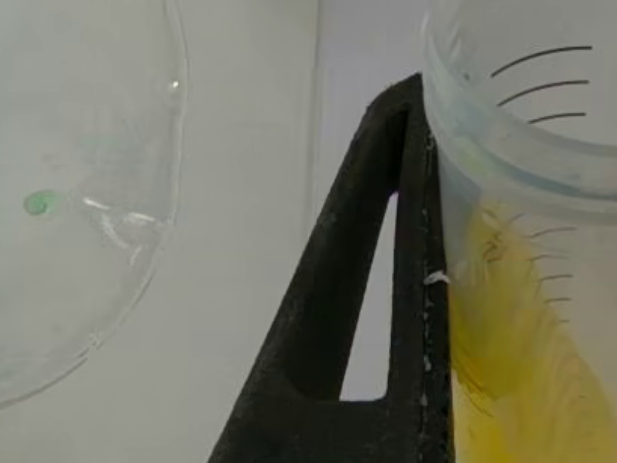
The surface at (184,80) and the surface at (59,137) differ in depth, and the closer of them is the surface at (59,137).
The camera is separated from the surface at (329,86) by 418 millimetres.
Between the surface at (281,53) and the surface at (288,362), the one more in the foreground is the surface at (288,362).
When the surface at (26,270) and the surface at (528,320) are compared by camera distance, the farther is the surface at (26,270).
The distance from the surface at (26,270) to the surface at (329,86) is 183 millimetres.
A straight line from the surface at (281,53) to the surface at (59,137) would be 135 millimetres long.
